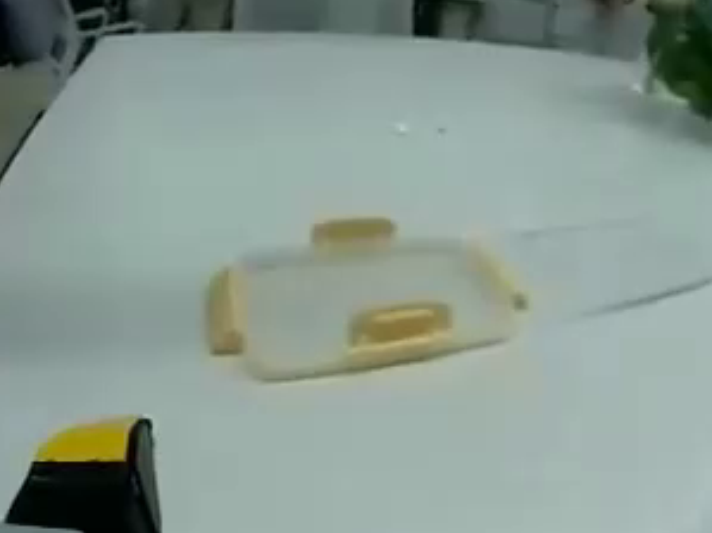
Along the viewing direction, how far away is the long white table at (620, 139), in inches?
26.2
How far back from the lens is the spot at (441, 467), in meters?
0.233
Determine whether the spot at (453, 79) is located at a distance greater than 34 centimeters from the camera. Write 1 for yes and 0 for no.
1
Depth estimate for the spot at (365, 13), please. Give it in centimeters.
109.8
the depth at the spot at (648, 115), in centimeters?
80.8
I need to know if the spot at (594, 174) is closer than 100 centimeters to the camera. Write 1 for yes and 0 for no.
1
